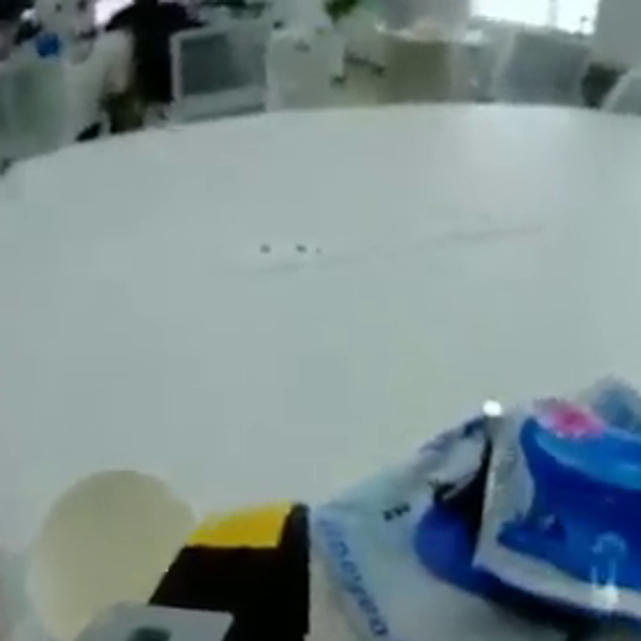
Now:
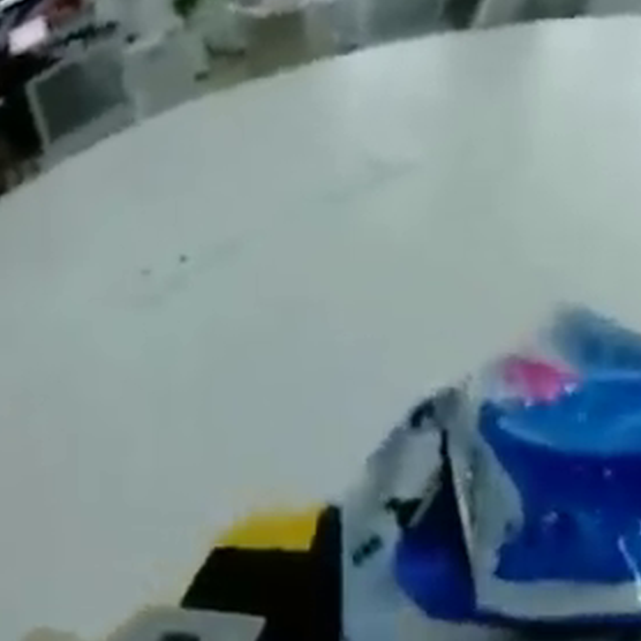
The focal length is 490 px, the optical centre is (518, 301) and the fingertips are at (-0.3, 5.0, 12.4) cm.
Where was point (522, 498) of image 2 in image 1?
[534, 497]
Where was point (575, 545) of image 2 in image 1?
[560, 544]
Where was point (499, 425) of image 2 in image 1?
[534, 439]
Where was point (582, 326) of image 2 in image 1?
[619, 396]
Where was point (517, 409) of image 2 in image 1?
[550, 434]
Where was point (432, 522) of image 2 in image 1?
[458, 501]
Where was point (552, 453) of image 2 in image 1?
[568, 470]
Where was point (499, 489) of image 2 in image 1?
[520, 484]
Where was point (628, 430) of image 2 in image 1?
[632, 472]
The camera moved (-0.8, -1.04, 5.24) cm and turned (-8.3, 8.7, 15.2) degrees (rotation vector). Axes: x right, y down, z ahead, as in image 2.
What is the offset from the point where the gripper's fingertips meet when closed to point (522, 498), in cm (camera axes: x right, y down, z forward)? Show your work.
Same point in image 1: (534, 497)
Lens distortion: small
With the camera's turn undone = (534, 497) rotated by (8.3, -8.7, -15.2) degrees = (501, 418)
Disparity in y = 418 - 498 = -80 px
Pixels from centre = 418 - 301 = 117 px
Depth = (focal length * move down - pixels from centre * move ahead) / disparity = (490 * (-1.04) - 117 * 5.24) / (-80) = (-509.6 - 613.08) / (-80) = -1122.68 / (-80) = 14.0 cm
Right of the camera ≈ 0.1 cm
Down from the camera ≈ 6.0 cm
From the fingertips = (right, down, depth) - fingertips = (0.1, 6.0, 14.0) - (-0.3, 5.0, 12.4) = (0.4, 1.0, 1.6) cm
Between the fingers? no
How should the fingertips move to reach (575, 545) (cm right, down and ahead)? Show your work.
Same point in image 1: (560, 544)
Lens distortion: noticeable, but triangulation still works here
With the camera's turn undone = (560, 544) rotated by (8.3, -8.7, -15.2) degrees = (535, 451)
Disparity in y = 451 - 545 = -94 px
Pixels from centre = 451 - 301 = 150 px
Depth = (focal length * move down - pixels from centre * move ahead) / disparity = (490 * (-1.04) - 150 * 5.24) / (-94) = (-509.6 - 786) / (-94) = -1295.6 / (-94) = 13.8 cm
Right of the camera ≈ 1.8 cm
Down from the camera ≈ 7.6 cm
From the fingertips = (right, down, depth) - fingertips = (1.8, 7.6, 13.8) - (-0.3, 5.0, 12.4) = (2.1, 2.6, 1.4) cm
Between the fingers? no
